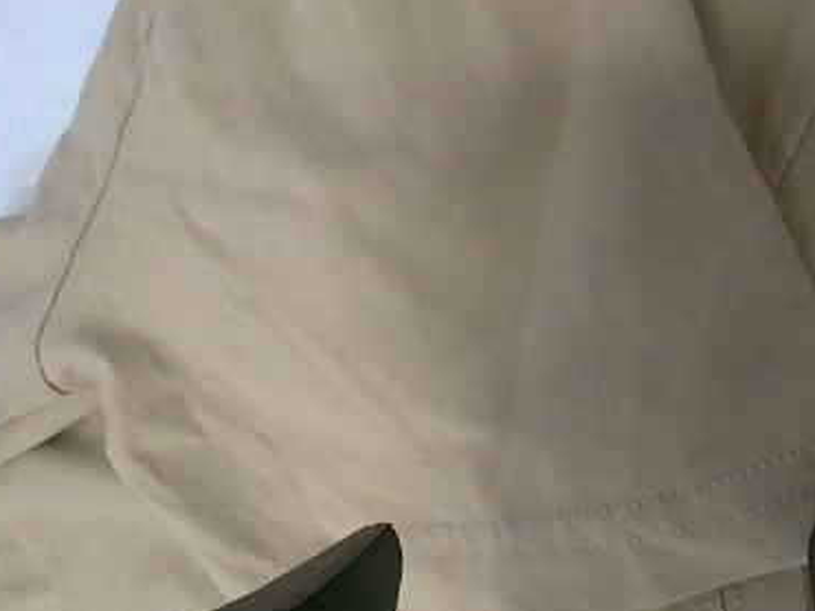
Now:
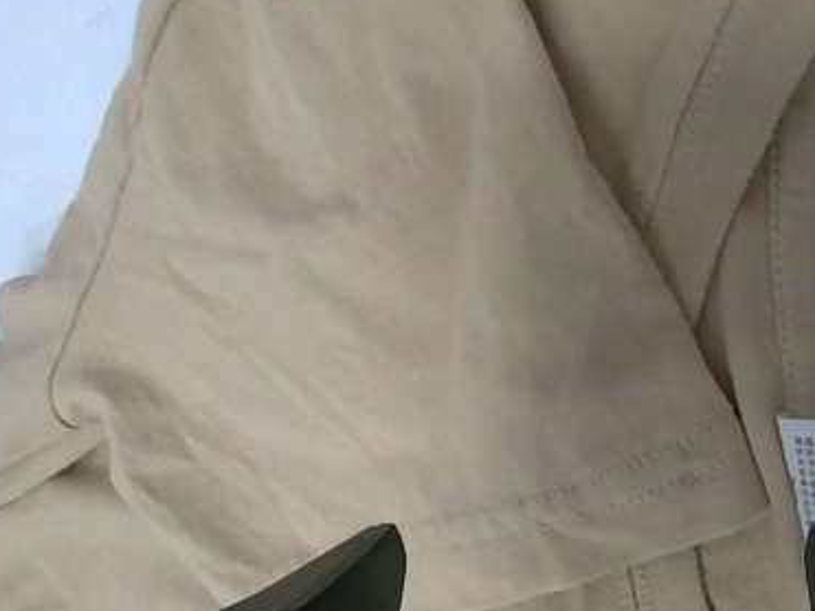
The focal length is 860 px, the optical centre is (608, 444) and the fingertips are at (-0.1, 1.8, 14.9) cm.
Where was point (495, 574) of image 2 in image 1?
[566, 588]
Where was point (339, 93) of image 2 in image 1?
[406, 7]
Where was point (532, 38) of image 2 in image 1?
out of view
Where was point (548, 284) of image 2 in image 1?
[660, 252]
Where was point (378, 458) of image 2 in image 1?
[428, 448]
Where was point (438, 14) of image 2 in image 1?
out of view
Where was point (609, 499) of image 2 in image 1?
[716, 509]
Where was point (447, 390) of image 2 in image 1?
[520, 373]
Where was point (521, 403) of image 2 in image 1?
[616, 394]
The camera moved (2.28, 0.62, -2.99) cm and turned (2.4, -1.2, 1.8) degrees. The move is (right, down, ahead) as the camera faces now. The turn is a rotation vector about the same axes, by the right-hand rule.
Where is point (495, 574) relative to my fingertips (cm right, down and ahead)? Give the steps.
In image 1: (566, 588)
Lens distortion: small
Without the rotation = (566, 588) rotated by (-2.4, 1.2, -1.8) degrees = (589, 626)
Shift in x = 589 − 495 = 94 px
Pixels from centre = 589 − 608 = -19 px
Depth = (focal length × move right − pixels from centre × move ahead) / shift = (860 × 2.28 − (-19) × (-2.99)) / 94 = (1960.8 − 56.81) / 94 = 1903.99 / 94 = 20.3 cm
Right of the camera = (x − centre x) × depth / focal length = (495 − 608) × 20.3 / 860 = -2.7 cm
Down from the camera = (y − centre y) × depth / focal length = (574 − 444) × 20.3 / 860 = 3.1 cm
Offset = (right, down, depth) − fingertips = (-2.7, 3.1, 20.3) − (-0.1, 1.8, 14.9) = (-2.6, 1.3, 5.4) cm
Between the fingers? no
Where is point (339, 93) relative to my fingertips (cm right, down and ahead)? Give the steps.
In image 1: (406, 7)
Lens distortion: small
Without the rotation = (406, 7) rotated by (-2.4, 1.2, -1.8) degrees = (416, 59)
Shift in x = 416 − 339 = 77 px
Pixels from centre = 416 − 608 = -192 px
Depth = (focal length × move right − pixels from centre × move ahead) / shift = (860 × 2.28 − (-192) × (-2.99)) / 77 = (1960.8 − 574.08) / 77 = 1386.72 / 77 = 18.0 cm
Right of the camera = (x − centre x) × depth / focal length = (339 − 608) × 18.0 / 860 = -5.6 cm
Down from the camera = (y − centre y) × depth / focal length = (93 − 444) × 18.0 / 860 = -7.3 cm
Offset = (right, down, depth) − fingertips = (-5.6, -7.3, 18.0) − (-0.1, 1.8, 14.9) = (-5.5, -9.1, 3.1) cm
Between the fingers? no
